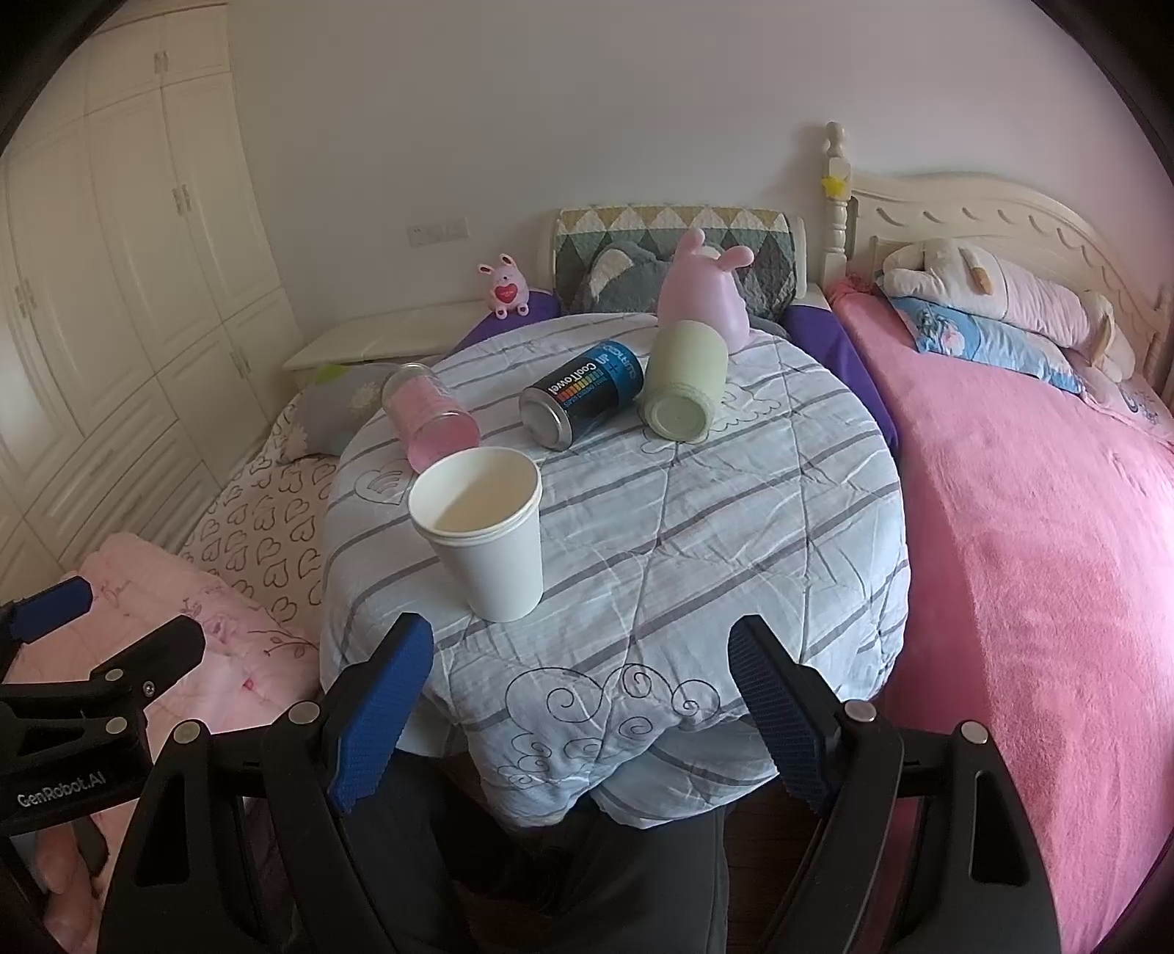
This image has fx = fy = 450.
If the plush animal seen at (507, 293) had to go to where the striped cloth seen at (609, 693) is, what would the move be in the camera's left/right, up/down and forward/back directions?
19.3 centimeters right, then 62.5 centimeters down, then 78.1 centimeters back
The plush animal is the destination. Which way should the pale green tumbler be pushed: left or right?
left
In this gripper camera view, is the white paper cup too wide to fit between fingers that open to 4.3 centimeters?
yep
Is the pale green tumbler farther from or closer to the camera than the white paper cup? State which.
farther
